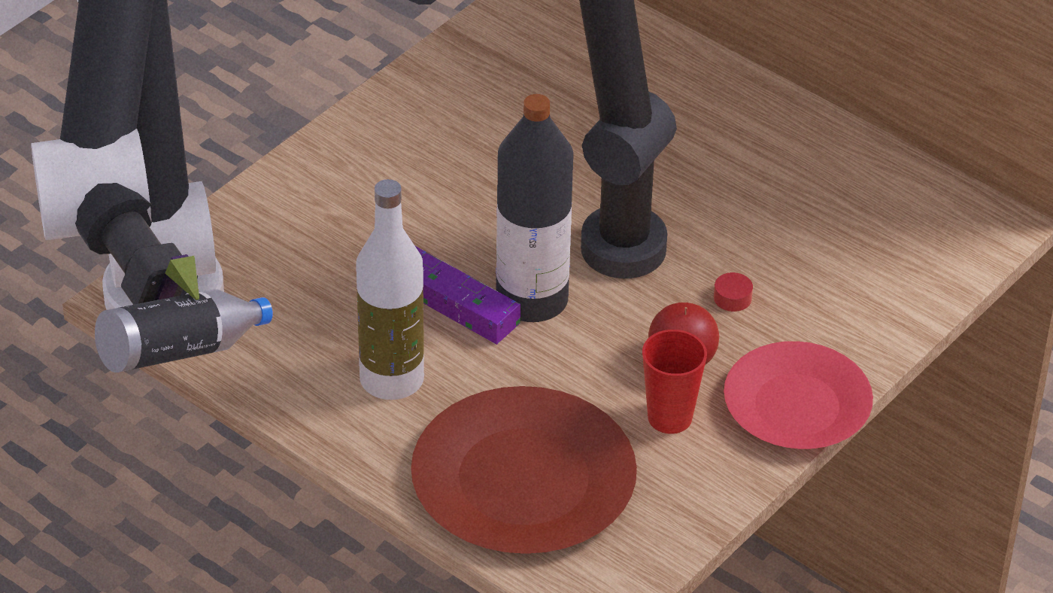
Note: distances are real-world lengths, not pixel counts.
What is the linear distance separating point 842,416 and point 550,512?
1.226 feet

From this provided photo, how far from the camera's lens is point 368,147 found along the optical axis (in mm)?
3912

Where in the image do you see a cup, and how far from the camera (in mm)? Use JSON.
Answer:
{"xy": [672, 378], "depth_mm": 3486}

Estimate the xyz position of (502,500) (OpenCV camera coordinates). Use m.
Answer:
(-0.028, 0.231, 3.482)

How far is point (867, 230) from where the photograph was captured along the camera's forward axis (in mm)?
3817

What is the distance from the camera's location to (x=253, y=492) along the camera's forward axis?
4.678 meters

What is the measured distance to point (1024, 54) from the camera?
3.713m

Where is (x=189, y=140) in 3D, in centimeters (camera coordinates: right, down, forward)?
(-57.6, -26.7, 525.0)

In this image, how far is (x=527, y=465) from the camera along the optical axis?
11.552ft

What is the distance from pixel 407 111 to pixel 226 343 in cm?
70.3

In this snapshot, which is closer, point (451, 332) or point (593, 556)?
point (593, 556)

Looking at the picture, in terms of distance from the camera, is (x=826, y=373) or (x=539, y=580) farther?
(x=826, y=373)

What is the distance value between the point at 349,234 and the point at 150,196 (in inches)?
12.50

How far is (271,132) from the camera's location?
5267mm

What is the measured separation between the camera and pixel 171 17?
5.484m

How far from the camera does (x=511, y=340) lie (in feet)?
12.040

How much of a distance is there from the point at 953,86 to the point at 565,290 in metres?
0.563
